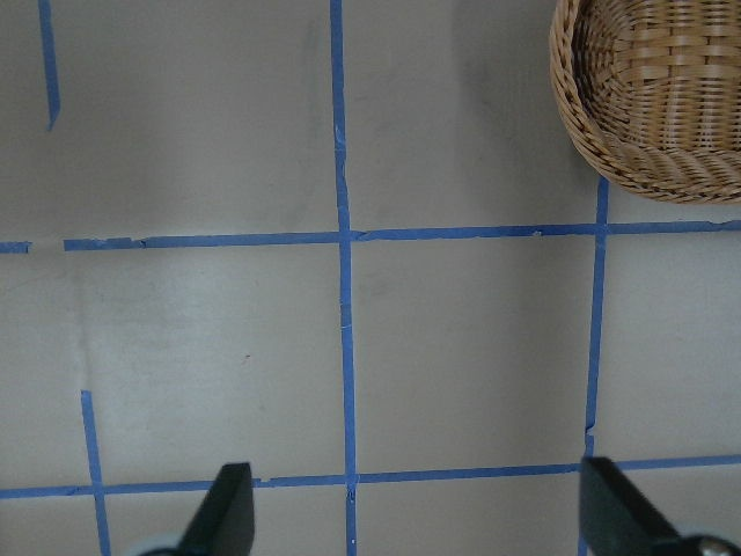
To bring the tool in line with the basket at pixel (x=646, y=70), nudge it right.
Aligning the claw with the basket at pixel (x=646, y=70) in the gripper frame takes 22 cm right and 20 cm up.
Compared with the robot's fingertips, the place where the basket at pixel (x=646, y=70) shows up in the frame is higher.
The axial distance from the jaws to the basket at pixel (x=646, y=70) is 32 cm.
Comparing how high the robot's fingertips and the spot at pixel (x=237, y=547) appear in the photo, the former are higher.
